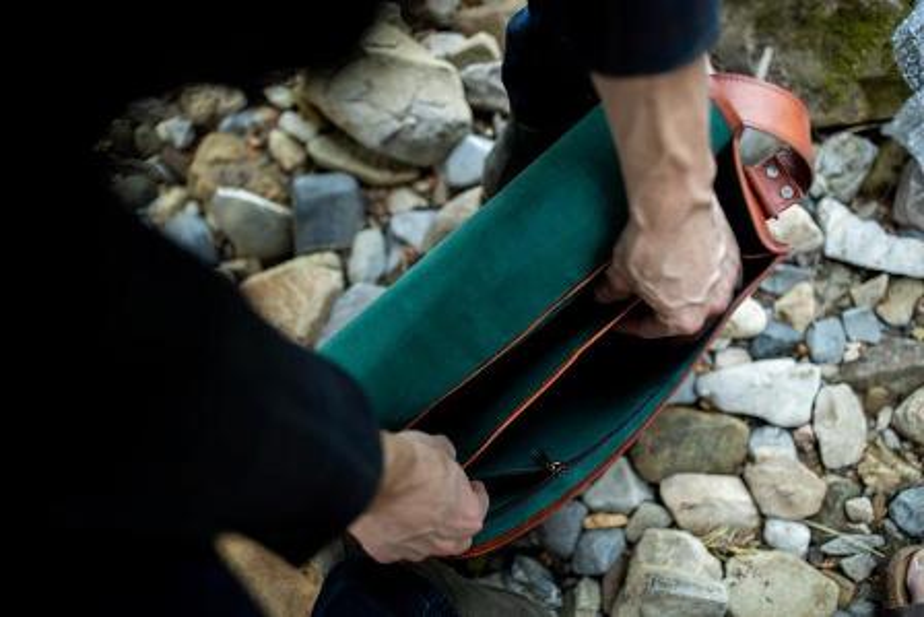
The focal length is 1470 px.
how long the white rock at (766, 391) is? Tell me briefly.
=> 11 centimetres end to end.
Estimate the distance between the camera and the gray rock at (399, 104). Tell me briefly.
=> It's 154 centimetres away.
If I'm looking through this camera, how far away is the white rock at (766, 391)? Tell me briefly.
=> Maybe 134 centimetres.
